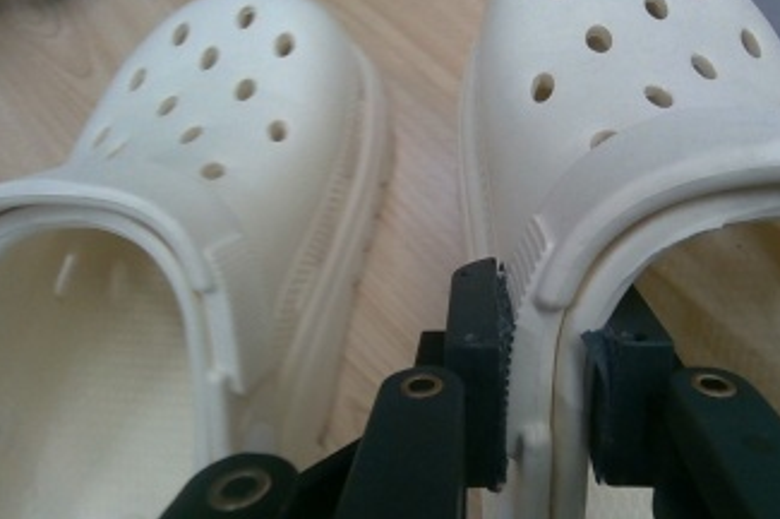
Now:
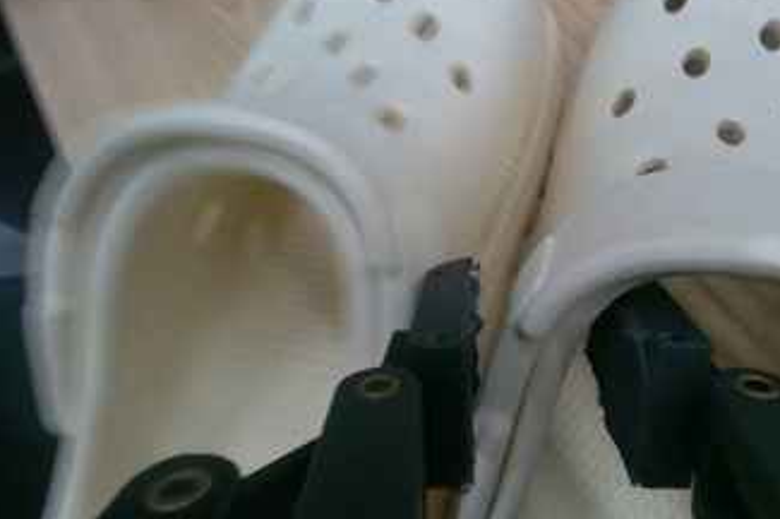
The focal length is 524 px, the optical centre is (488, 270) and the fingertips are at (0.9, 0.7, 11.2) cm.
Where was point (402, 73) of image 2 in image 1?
[224, 130]
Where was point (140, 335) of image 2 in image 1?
[2, 380]
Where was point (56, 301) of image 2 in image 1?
out of view
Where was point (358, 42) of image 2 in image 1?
[186, 105]
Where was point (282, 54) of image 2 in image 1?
[117, 118]
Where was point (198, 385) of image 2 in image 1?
[71, 422]
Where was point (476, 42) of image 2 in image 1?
[289, 98]
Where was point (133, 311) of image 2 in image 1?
out of view
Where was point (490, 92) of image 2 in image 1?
[304, 141]
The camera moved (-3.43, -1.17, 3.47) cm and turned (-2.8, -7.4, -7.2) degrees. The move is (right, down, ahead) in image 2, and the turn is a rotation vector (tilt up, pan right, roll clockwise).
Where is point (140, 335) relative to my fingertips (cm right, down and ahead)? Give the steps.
Same point in image 1: (2, 380)
Lens distortion: small
With the camera's turn undone = (2, 380) rotated by (2.8, 7.4, 7.2) degrees = (110, 293)
Parallax in y = 293 − 335 = -42 px
Pixels from centre = 293 − 270 = 23 px
Depth = (focal length × move down − pixels from centre × move ahead) ÷ parallax = (524 × (-1.17) − 23 × 3.47) ÷ (-42) = (-613.08 − 79.81) ÷ (-42) = -692.89 ÷ (-42) = 16.5 cm
Right of the camera = (x − centre x) × depth ÷ focal length = (140 − 488) × 16.5 ÷ 524 = -11.0 cm
Down from the camera = (y − centre y) × depth ÷ focal length = (335 − 270) × 16.5 ÷ 524 = 2.0 cm
From the fingertips = (right, down, depth) − fingertips = (-11.0, 2.0, 16.5) − (0.9, 0.7, 11.2) = (-11.9, 1.3, 5.3) cm
If I closed now, would that point be between the fingertips? no
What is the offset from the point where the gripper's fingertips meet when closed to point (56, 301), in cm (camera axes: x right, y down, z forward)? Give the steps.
Same point in image 1: out of view, so can't triangulate
Estimated depth ≈ 13.9 cm
Right of the camera = (x − centre x) × depth ÷ focal length = (56 − 488) × 13.9 ÷ 524 = -11.5 cm
Down from the camera = (y − centre y) × depth ÷ focal length = (301 − 270) × 13.9 ÷ 524 = 0.8 cm
From the fingertips = (right, down, depth) − fingertips = (-11.5, 0.8, 13.9) − (0.9, 0.7, 11.2) = (-12.4, 0.1, 2.7) cm
If I closed now, would that point be between the fingertips? no
